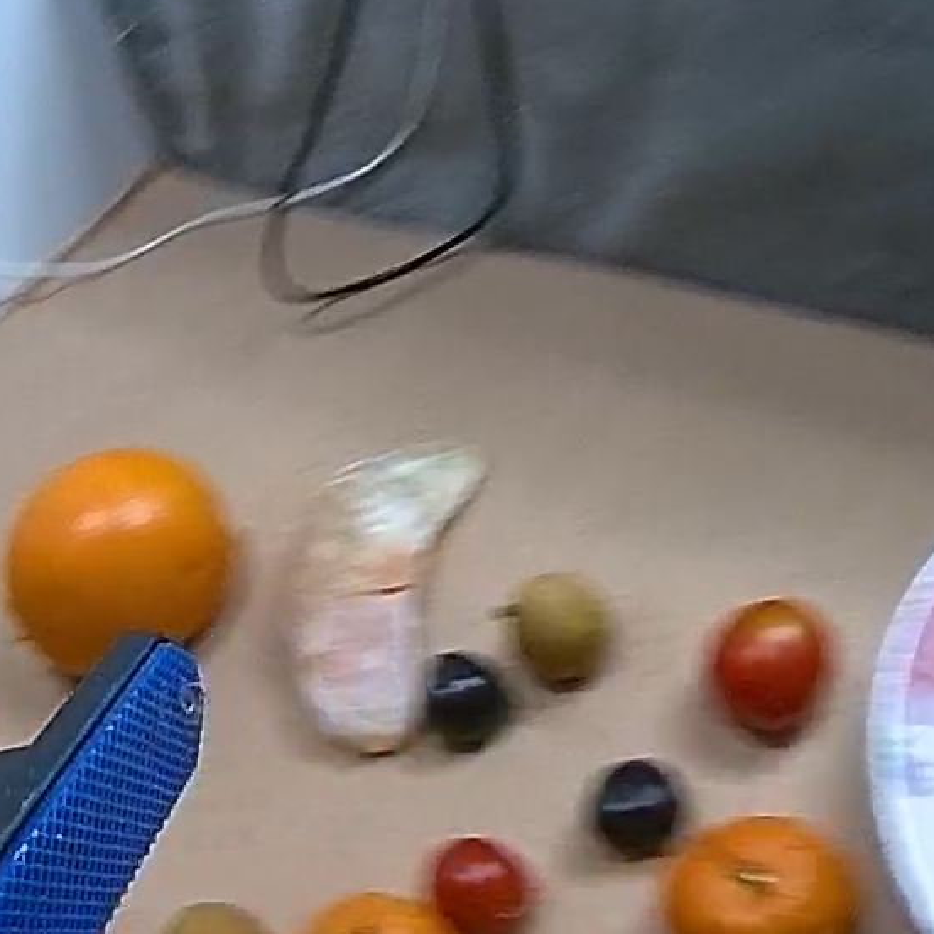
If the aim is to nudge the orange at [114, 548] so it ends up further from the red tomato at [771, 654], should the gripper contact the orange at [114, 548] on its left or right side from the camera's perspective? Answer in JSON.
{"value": "right"}
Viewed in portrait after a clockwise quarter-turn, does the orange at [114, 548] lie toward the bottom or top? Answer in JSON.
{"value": "top"}
